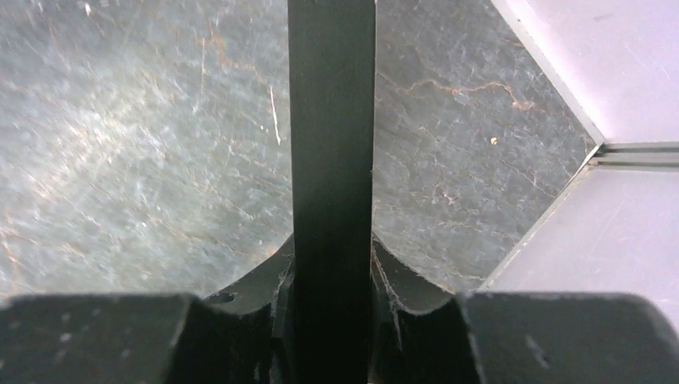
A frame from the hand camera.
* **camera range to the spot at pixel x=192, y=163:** 0.398 metres.
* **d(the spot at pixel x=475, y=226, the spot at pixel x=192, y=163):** 0.382 metres.
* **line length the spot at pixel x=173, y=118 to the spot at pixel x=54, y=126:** 0.120 metres.
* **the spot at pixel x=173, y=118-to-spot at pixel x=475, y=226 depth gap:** 0.103 metres.
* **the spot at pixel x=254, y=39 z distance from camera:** 0.398 metres.
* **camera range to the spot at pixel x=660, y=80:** 0.403 metres.
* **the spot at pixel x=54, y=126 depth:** 0.365 metres.
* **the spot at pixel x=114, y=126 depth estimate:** 0.376 metres.
